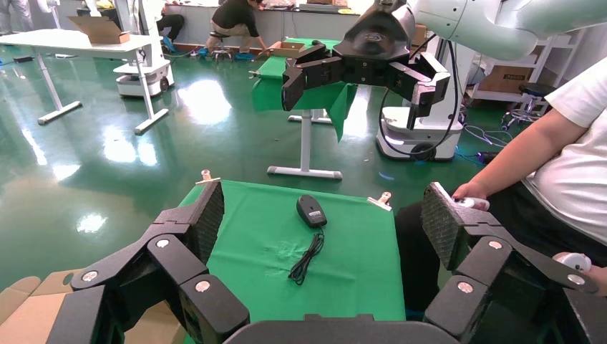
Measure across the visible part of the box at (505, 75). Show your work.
True span ≈ 23.6 cm
Edge pixels: (504, 91), (506, 66)
Apparent span = √((506 − 504)² + (91 − 66)²) = 25 px
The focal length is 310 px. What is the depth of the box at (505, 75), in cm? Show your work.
Distance = focal length × true span ÷ apparent span = 310 × 23.6 ÷ 25 = 292.6 cm
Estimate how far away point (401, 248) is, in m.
0.758
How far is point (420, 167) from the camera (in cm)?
219.6
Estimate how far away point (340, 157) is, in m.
2.255
